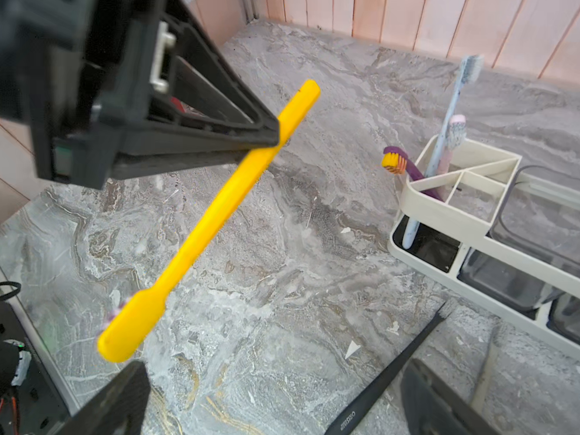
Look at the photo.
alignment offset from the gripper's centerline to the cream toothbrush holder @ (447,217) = 5.8 inches to the right / 1.2 inches down
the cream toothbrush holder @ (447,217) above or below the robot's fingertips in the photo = above
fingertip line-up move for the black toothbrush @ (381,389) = 3.9 inches to the right / 7.0 inches down
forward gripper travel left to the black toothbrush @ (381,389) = 4.6 inches
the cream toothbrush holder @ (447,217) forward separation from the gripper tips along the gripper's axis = 6.5 inches
